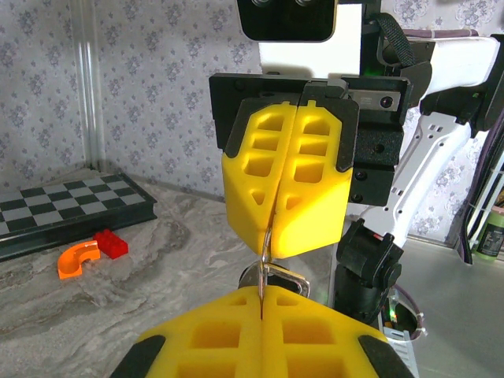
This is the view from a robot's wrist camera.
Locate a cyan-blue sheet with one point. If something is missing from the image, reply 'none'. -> none
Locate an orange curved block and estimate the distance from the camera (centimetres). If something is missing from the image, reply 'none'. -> (77,260), 51 centimetres
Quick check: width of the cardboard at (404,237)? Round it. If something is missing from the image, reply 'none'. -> none
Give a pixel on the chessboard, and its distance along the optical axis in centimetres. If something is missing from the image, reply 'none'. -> (71,209), 59 centimetres
